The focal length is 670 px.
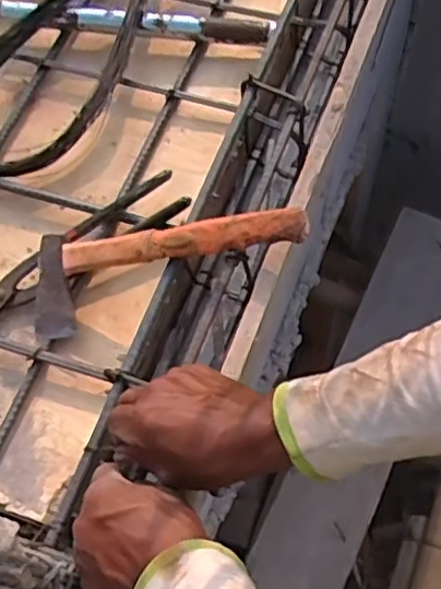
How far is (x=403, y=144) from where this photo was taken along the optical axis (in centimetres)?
175.6

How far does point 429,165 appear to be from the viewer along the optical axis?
5.875 feet

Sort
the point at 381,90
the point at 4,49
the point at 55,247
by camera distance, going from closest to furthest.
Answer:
the point at 55,247 → the point at 4,49 → the point at 381,90

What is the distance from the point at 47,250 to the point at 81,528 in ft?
0.950

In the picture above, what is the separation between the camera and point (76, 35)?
796mm

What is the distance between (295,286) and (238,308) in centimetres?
38.5

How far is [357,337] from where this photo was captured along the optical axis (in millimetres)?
1406

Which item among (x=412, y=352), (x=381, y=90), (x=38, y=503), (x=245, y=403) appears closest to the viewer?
(x=412, y=352)

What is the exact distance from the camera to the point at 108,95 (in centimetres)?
73.8

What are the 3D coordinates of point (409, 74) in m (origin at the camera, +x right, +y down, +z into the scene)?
(0.433, -0.500, 1.556)

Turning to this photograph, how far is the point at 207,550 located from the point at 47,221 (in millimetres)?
411

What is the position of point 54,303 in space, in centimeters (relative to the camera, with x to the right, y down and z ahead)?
(-15.1, 0.8, 61.5)

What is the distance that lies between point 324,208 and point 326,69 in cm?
34.8

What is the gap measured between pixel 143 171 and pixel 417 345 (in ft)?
1.332

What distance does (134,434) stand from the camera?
1.449 feet

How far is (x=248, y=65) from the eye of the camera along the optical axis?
2.533 feet

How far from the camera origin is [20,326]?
25.36 inches

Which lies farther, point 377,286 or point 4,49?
point 377,286

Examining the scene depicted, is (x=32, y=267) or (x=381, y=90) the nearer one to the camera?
(x=32, y=267)

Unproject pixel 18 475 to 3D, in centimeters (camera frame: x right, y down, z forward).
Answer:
(-17.4, 15.6, 57.6)

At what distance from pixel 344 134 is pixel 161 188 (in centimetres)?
56.8

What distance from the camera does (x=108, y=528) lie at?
41.1 cm

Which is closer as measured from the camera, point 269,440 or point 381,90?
point 269,440
